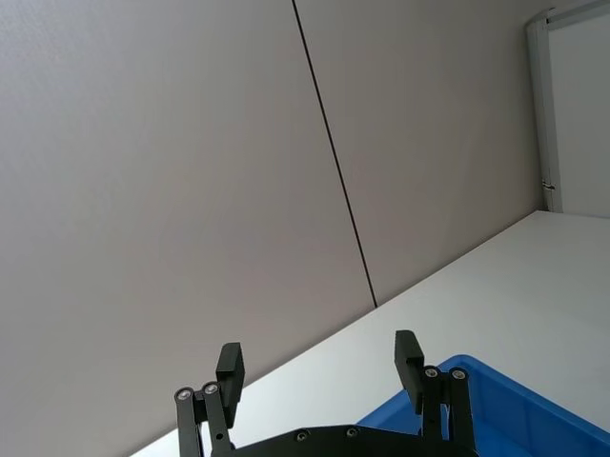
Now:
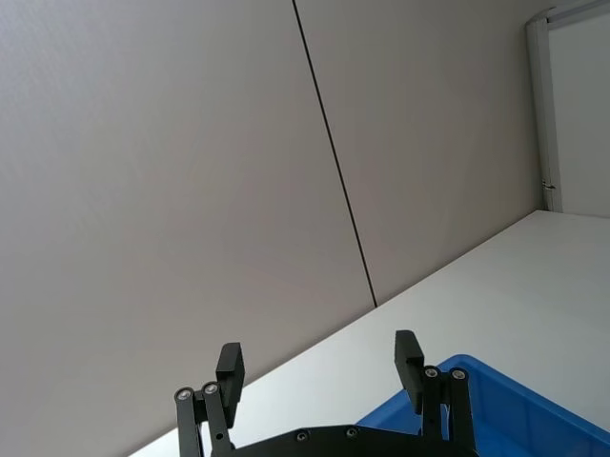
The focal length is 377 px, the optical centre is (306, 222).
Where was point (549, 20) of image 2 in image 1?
[549, 21]
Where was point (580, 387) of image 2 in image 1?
[580, 388]
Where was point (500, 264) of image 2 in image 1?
[500, 264]
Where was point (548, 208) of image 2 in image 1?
[548, 208]
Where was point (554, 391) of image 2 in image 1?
[554, 391]
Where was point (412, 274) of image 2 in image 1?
[412, 275]
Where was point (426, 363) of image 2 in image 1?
[426, 363]
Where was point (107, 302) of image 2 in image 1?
[108, 302]
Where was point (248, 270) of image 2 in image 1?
[248, 271]
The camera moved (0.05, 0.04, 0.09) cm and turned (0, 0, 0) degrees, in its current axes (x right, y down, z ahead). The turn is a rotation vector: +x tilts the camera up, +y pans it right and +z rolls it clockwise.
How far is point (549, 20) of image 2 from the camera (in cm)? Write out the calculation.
In image 1: (549, 21)
Lens distortion: small
Without the rotation = (549, 21) rotated by (0, 0, 0) degrees = (549, 21)
Shift in y = 21 - 20 = 1 px, too small to triangulate
Estimated depth ~ 60.0 cm
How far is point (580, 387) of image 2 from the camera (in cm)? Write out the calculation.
In image 1: (580, 388)
Lens distortion: small
Without the rotation = (580, 388) rotated by (0, 0, 0) degrees = (580, 388)
Shift in y = 388 - 387 = 1 px, too small to triangulate
Estimated depth ~ 36.8 cm
